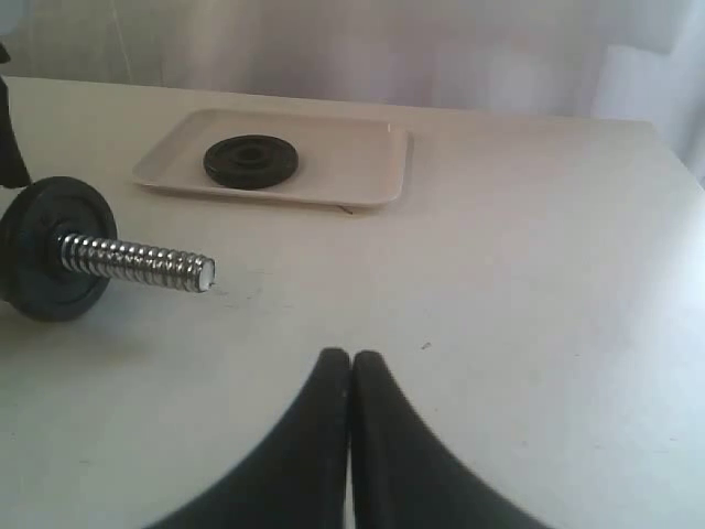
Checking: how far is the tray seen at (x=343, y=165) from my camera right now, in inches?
22 inches

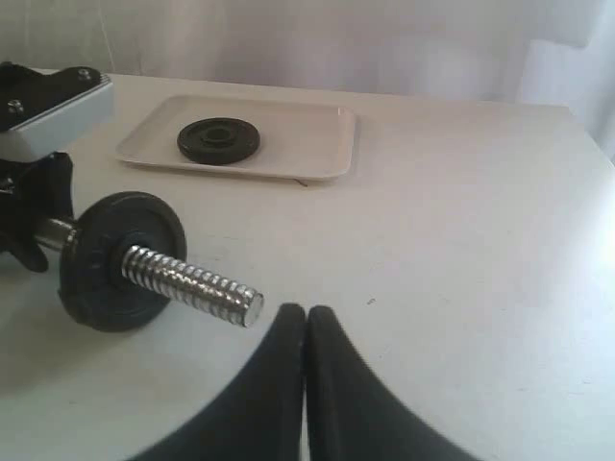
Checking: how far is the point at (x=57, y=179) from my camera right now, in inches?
12 inches

